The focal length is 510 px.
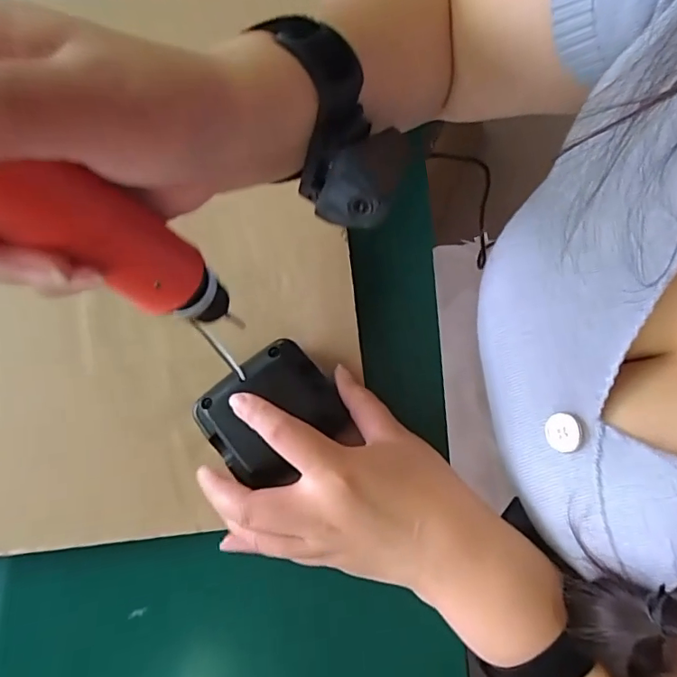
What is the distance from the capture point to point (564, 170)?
0.224m

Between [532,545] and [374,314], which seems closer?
[532,545]

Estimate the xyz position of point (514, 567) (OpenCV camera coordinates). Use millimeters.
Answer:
(87, 112, 249)

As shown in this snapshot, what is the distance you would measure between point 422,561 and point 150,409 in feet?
0.584

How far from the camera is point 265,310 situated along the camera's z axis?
1.082ft

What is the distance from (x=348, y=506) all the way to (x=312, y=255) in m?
0.157

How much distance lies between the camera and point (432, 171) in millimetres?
514

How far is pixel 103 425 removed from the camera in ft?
1.003

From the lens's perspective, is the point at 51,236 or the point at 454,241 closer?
the point at 51,236

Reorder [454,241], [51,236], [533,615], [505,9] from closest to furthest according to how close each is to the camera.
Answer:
[51,236] < [533,615] < [505,9] < [454,241]

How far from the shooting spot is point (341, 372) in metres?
0.307

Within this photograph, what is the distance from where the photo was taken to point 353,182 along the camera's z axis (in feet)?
0.705

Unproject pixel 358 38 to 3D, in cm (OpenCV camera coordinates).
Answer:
(1.3, -17.4, 28.9)

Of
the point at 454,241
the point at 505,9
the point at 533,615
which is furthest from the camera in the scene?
the point at 454,241

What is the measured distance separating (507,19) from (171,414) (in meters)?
0.305

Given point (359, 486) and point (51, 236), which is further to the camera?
point (359, 486)

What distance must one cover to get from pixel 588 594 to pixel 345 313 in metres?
0.197

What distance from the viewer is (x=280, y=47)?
200 millimetres

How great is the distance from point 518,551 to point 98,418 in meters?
0.242

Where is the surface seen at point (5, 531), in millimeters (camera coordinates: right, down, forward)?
(-182, 106, 298)

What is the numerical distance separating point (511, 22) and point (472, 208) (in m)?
0.256

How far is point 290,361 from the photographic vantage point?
0.305 m

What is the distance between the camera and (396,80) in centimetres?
30.7
